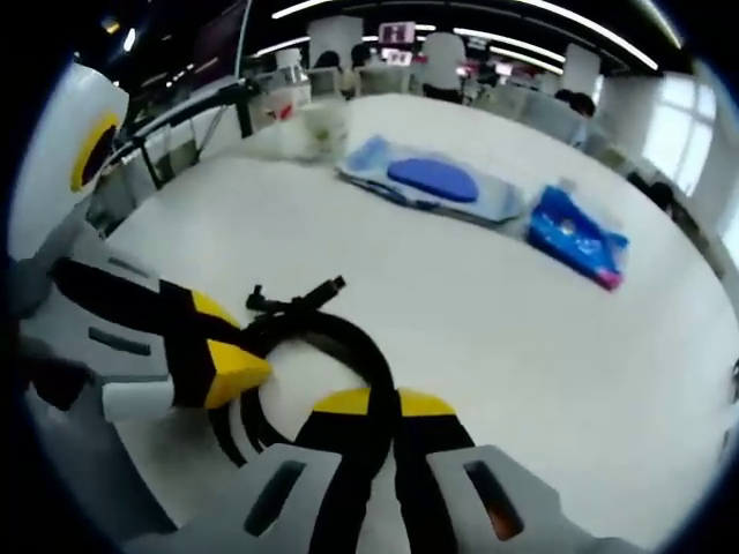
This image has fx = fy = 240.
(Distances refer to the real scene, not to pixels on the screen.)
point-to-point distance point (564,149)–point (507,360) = 79.3 cm
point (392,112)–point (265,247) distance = 56.2 cm
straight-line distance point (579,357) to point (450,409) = 13.7 cm
